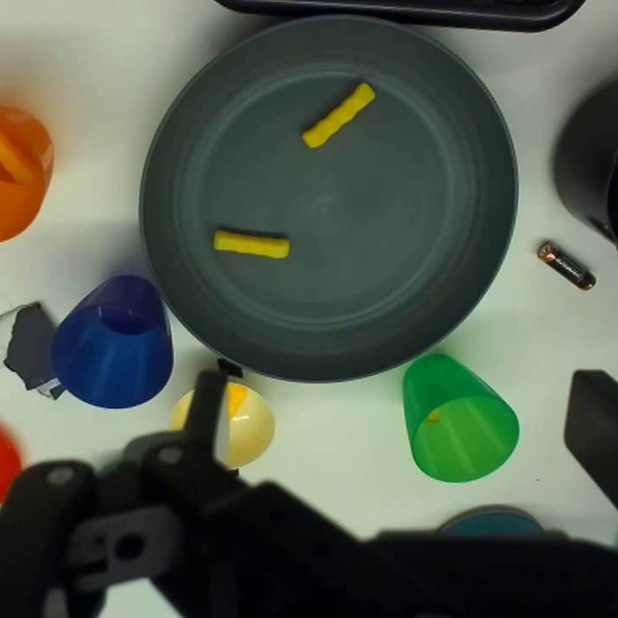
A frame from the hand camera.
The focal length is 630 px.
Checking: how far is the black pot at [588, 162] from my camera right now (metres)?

It's roughly 0.396 m from the lens.

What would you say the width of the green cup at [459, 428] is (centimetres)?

Around 9.6 cm across.

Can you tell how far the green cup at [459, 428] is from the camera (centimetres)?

The green cup at [459, 428] sits about 50.5 cm away.

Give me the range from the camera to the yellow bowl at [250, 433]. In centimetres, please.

Somewhere near 50.9 cm.

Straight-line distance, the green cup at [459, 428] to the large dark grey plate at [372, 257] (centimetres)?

Straight line: 15.9 cm.

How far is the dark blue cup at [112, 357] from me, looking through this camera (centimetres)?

It's roughly 41.7 cm from the lens.

